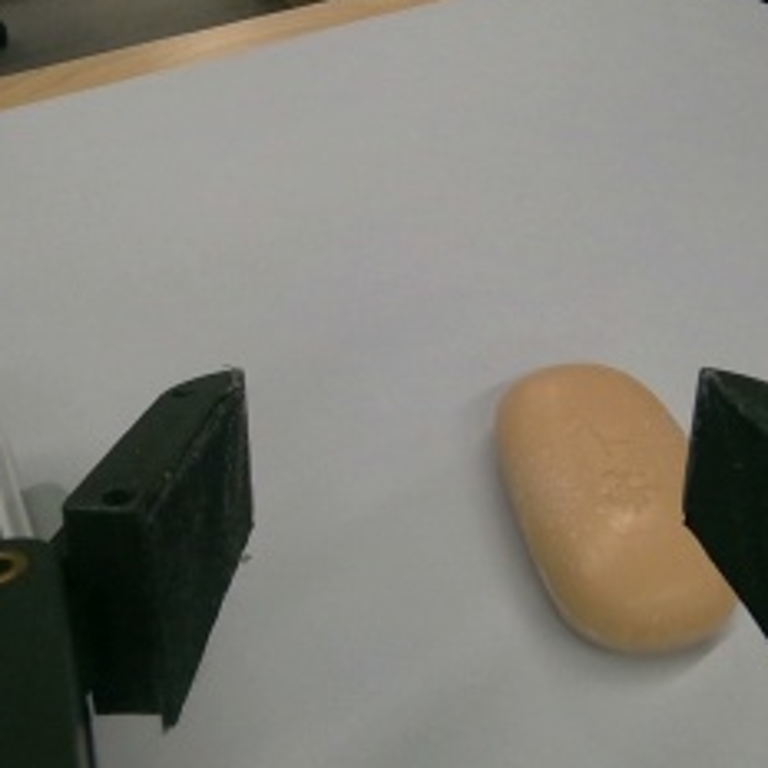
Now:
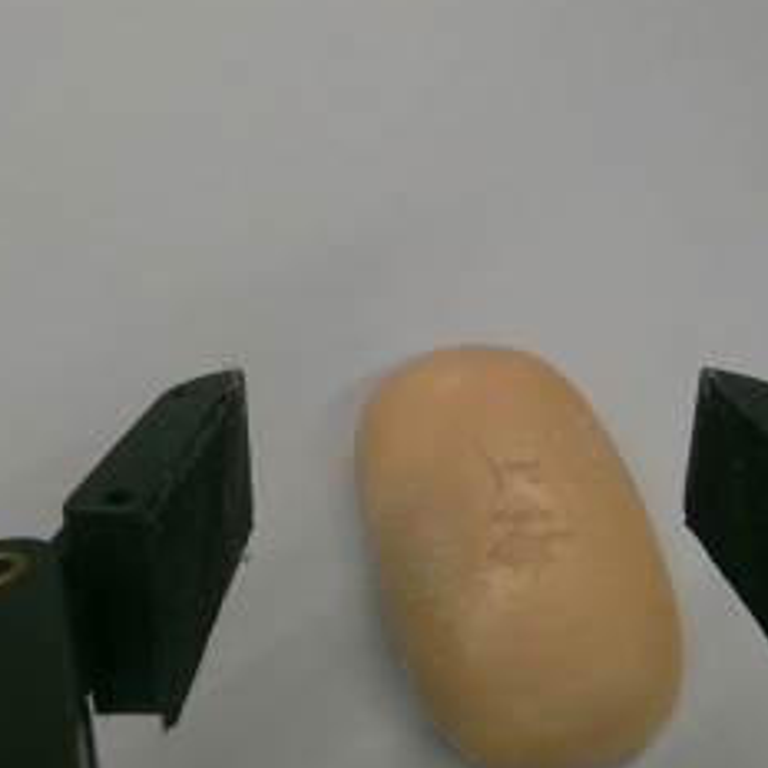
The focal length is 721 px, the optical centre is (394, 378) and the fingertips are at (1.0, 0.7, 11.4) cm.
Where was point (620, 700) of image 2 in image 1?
[698, 603]
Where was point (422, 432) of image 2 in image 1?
[549, 418]
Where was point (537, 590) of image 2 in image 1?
[640, 521]
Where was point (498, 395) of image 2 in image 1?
[602, 395]
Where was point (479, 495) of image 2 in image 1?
[594, 459]
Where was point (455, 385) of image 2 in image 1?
[570, 389]
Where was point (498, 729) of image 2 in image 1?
[614, 612]
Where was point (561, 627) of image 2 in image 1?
[657, 546]
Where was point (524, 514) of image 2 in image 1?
[627, 473]
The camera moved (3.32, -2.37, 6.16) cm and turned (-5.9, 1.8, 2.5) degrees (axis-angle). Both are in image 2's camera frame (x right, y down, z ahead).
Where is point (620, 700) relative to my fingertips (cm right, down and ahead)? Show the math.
Same point in image 1: (698, 603)
Lens distortion: small
With the camera's turn undone = (698, 603) rotated by (5.9, -1.8, -2.5) degrees = (672, 509)
Disparity in y = 509 - 700 = -191 px
Pixels from centre = 509 - 378 = 131 px
Depth = (focal length × move down - pixels from centre × move ahead) / disparity = (721 × (-2.37) - 131 × 6.16) / (-191) = (-1708.77 - 806.96) / (-191) = -2515.73 / (-191) = 13.2 cm
Right of the camera = (x - centre x) × depth / focal length = (620 - 394) × 13.2 / 721 = 4.1 cm
Down from the camera = (y - centre y) × depth / focal length = (700 - 378) × 13.2 / 721 = 5.9 cm
From the fingertips = (right, down, depth) - fingertips = (4.1, 5.9, 13.2) - (1.0, 0.7, 11.4) = (3.1, 5.2, 1.8) cm
Would the fingertips close on that exact spot? no
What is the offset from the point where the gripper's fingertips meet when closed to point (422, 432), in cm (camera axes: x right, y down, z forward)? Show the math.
Same point in image 1: (549, 418)
Lens distortion: small
With the camera's turn undone = (549, 418) rotated by (5.9, -1.8, -2.5) degrees = (525, 337)
Disparity in x = 525 - 422 = 103 px
Pixels from centre = 525 - 394 = 131 px
Depth = (focal length × move right - pixels from centre × move ahead) / disparity = (721 × 3.32 - 131 × 6.16) / 103 = (2393.72 - 806.96) / 103 = 1586.76 / 103 = 15.4 cm
Right of the camera = (x - centre x) × depth / focal length = (422 - 394) × 15.4 / 721 = 0.6 cm
Down from the camera = (y - centre y) × depth / focal length = (432 - 378) × 15.4 / 721 = 1.2 cm
From the fingertips = (right, down, depth) - fingertips = (0.6, 1.2, 15.4) - (1.0, 0.7, 11.4) = (-0.4, 0.5, 4.0) cm
Would the fingertips close on that exact spot? no
